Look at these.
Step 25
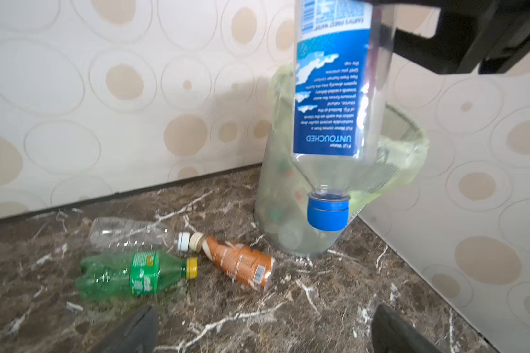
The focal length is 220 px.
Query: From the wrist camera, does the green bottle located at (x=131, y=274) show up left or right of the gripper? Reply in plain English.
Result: To center on the green bottle located at (x=131, y=274), the arm must translate left.
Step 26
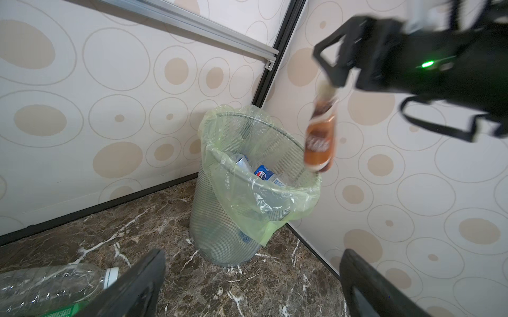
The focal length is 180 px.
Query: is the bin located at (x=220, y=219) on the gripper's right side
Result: No.
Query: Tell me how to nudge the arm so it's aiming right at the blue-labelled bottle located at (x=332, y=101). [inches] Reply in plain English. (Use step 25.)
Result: The horizontal and vertical correction to target the blue-labelled bottle located at (x=332, y=101) is 1.6 inches to the right and 3.0 inches up.
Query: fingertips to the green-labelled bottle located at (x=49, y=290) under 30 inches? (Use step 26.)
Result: Yes.
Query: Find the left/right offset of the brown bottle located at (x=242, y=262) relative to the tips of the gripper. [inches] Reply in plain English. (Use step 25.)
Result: Relative to the jaws, the side-to-side position of the brown bottle located at (x=242, y=262) is 1.3 inches to the left.
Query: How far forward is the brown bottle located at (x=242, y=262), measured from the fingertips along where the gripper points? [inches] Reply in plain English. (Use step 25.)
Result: The forward distance from the fingertips along the approach axis to the brown bottle located at (x=242, y=262) is 8.8 inches.
